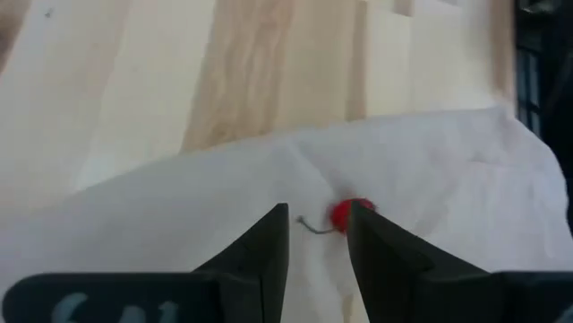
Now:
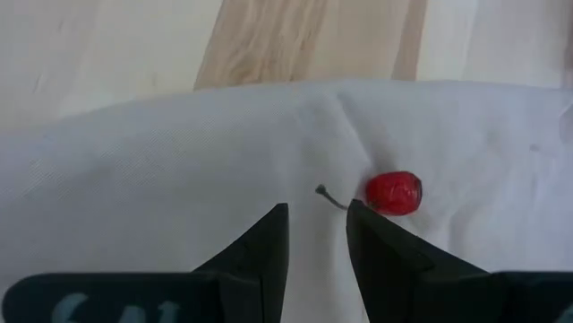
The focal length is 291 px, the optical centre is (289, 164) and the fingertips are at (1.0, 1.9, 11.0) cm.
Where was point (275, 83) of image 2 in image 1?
[245, 140]
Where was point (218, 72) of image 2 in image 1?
[198, 137]
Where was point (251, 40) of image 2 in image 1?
[223, 108]
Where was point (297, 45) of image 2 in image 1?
[262, 105]
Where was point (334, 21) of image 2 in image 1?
[291, 82]
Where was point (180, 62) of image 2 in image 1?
[168, 133]
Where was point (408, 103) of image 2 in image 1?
[358, 138]
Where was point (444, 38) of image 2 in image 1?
[386, 78]
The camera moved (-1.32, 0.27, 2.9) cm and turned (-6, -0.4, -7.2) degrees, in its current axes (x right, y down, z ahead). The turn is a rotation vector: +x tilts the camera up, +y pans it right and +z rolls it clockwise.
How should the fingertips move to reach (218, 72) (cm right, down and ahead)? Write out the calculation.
Match in image 1: (198, 137)
Lens distortion: small
With the camera's turn undone = (198, 137) rotated by (6, 0.4, 7.2) degrees = (205, 95)
Parallax in y = 95 - 72 = 23 px
Pixels from centre = 95 - 164 = -69 px
Depth = (focal length · move down - pixels from centre · move ahead) / parallax = (291 · 0.27 - (-69) · 2.9) / 23 = (78.57 - (-200.1)) / 23 = 278.67 / 23 = 12.1 cm
Right of the camera = (x - centre x) · depth / focal length = (218 - 289) · 12.1 / 291 = -3.0 cm
Down from the camera = (y - centre y) · depth / focal length = (72 - 164) · 12.1 / 291 = -3.8 cm
From the fingertips = (right, down, depth) - fingertips = (-3.0, -3.8, 12.1) - (1.0, 1.9, 11.0) = (-4.0, -5.7, 1.1) cm
Would the fingertips close on that exact spot? no
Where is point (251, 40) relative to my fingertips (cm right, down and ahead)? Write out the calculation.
Match in image 1: (223, 108)
Lens distortion: small
With the camera's turn undone = (223, 108) rotated by (6, 0.4, 7.2) degrees = (233, 68)
Parallax in y = 68 - 40 = 28 px
Pixels from centre = 68 - 164 = -96 px
Depth = (focal length · move down - pixels from centre · move ahead) / parallax = (291 · 0.27 - (-96) · 2.9) / 28 = (78.57 - (-278.4)) / 28 = 356.97 / 28 = 12.7 cm
Right of the camera = (x - centre x) · depth / focal length = (251 - 289) · 12.7 / 291 = -1.7 cm
Down from the camera = (y - centre y) · depth / focal length = (40 - 164) · 12.7 / 291 = -5.4 cm
From the fingertips = (right, down, depth) - fingertips = (-1.7, -5.4, 12.7) - (1.0, 1.9, 11.0) = (-2.7, -7.3, 1.7) cm
Would the fingertips close on that exact spot? no
